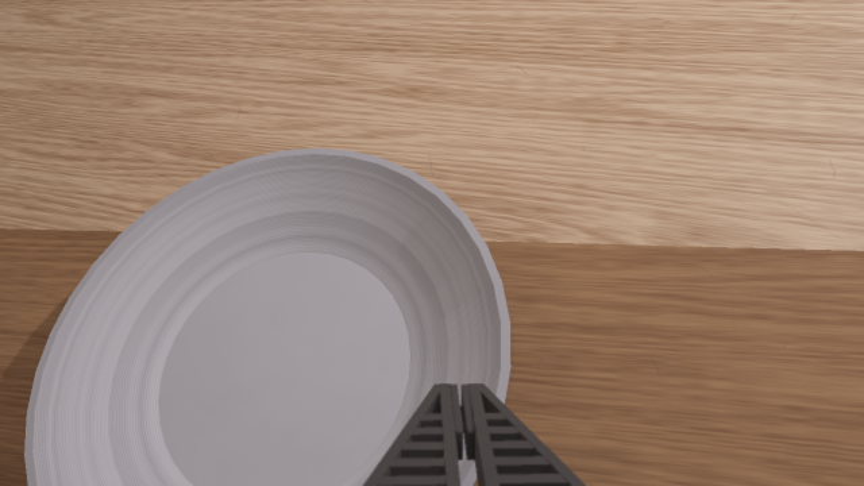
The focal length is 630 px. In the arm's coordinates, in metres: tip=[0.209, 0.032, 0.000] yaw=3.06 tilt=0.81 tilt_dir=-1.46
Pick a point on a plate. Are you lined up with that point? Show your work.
Plate: pixel (267, 330)
Where the gripper would land if lowered straight down: (472, 422)
Offset right in the image: about -0.080 m
Offset up in the image: about 0.046 m
Image right, in the arm's axes = (cos(yaw), sin(yaw)) = (cos(3.06), sin(3.06)) = (-0.997, 0.082)
Image up, in the arm's axes = (-sin(yaw), cos(yaw)) = (-0.082, -0.997)
Move = offset right * image right + offset up * image up = -0.080 * (-0.997, 0.082) + 0.046 * (-0.082, -0.997) = (0.076, -0.052) m
Target = tip + move = (0.209, 0.032) + (0.076, -0.052) = (0.285, -0.020) m
Distance to move = sqrt(0.076^2 + (-0.052)^2) = 0.092 m
Lined up (within 0.02 m)? 0.092 >= 0.02, so no
